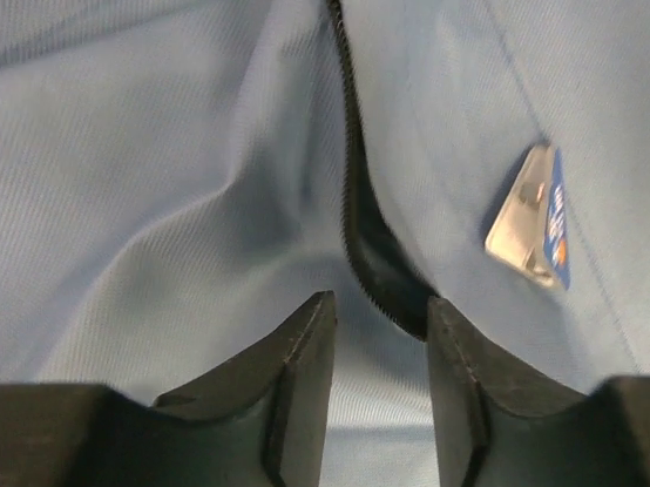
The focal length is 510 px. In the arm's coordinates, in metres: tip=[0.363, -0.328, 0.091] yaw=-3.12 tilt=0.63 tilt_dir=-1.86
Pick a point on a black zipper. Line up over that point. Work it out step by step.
Black zipper: at (399, 291)
Going straight down, the gripper lands at: (365, 285)
Offset right in the picture ≈ 0.011 m
Offset up in the picture ≈ -0.003 m
Picture right, in the arm's axes = (cos(yaw), sin(yaw)) = (cos(-3.12), sin(-3.12)) = (-1.000, -0.022)
Picture up, in the arm's axes = (-sin(yaw), cos(yaw)) = (0.022, -1.000)
Move = offset right × picture right + offset up × picture up = 0.011 × (-1.000, -0.022) + (-0.003) × (0.022, -1.000) = (-0.011, 0.003) m
New position = tip + move = (0.363, -0.328) + (-0.011, 0.003) = (0.352, -0.325) m
Distance to move = √((-0.011)² + 0.003²) = 0.011 m
Lined up before moving (within 0.02 m)? 0.011 < 0.02, so yes
